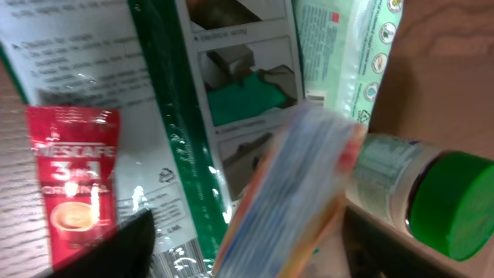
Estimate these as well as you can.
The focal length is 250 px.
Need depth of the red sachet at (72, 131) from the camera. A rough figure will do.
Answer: About 10 centimeters
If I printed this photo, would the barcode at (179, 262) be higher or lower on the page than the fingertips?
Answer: Lower
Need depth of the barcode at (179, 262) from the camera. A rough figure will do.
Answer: About 15 centimeters
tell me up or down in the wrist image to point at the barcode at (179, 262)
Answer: Down
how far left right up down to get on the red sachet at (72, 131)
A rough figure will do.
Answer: 7 centimeters left; 3 centimeters up
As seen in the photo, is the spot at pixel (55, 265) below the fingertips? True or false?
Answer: True
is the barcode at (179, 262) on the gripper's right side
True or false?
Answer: False
